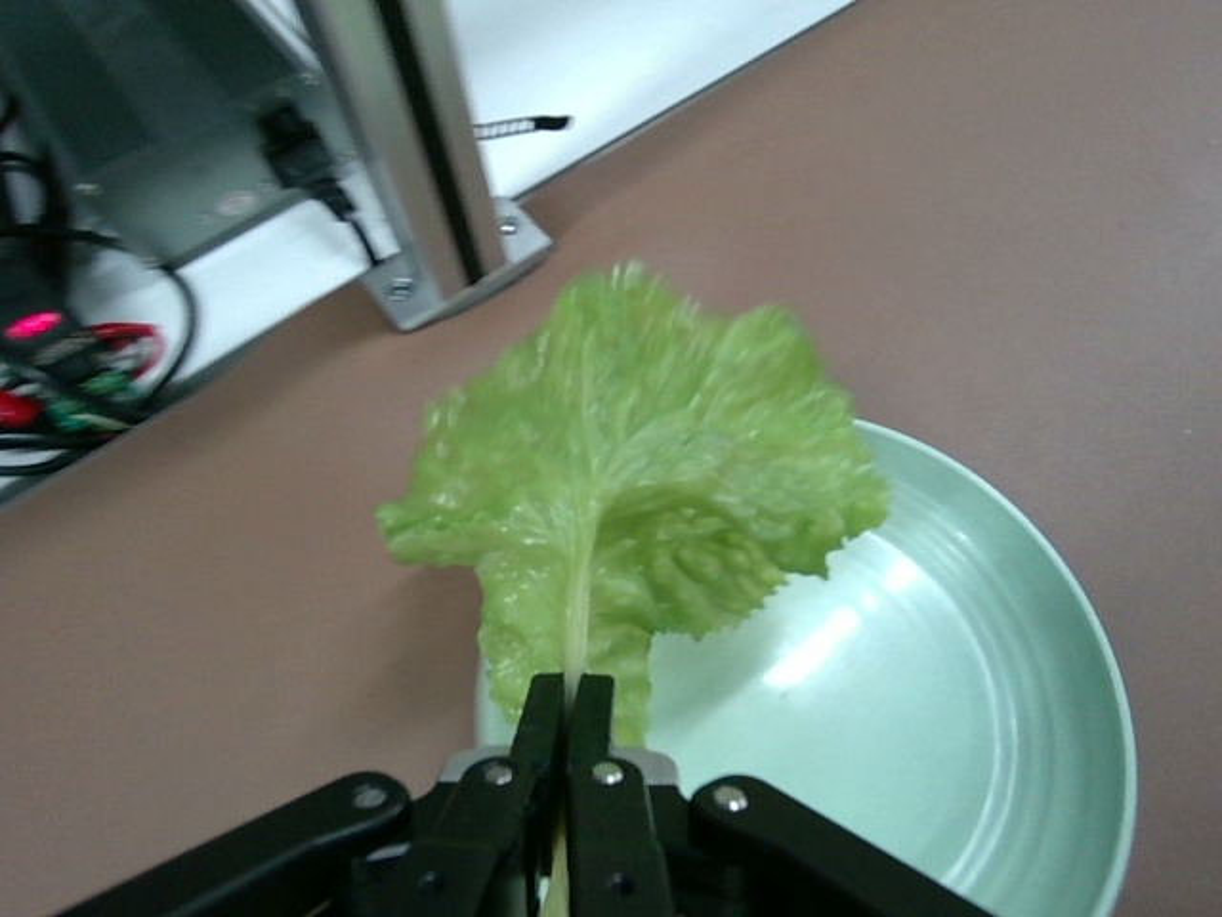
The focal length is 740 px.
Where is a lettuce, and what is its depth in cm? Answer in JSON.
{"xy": [640, 480], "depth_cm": 18.1}
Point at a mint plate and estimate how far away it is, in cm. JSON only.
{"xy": [955, 709], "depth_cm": 24.4}
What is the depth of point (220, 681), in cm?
26.7
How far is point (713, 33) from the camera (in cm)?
41.4
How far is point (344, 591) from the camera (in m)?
0.280
